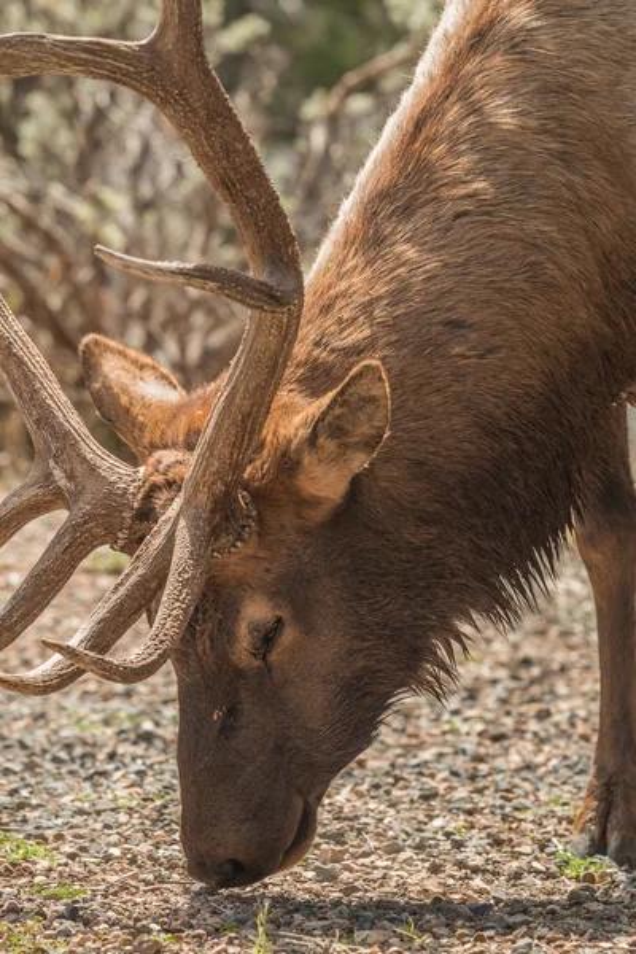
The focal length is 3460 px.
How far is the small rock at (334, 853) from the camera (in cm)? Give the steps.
Opposite edges: (318, 854), (345, 854)
True span ≈ 7.4 cm
Span in pixels = 345 - 318 = 27 px
Distance = focal length × true span / span in pixels = 3460 × 7.4 / 27 = 948.3 cm
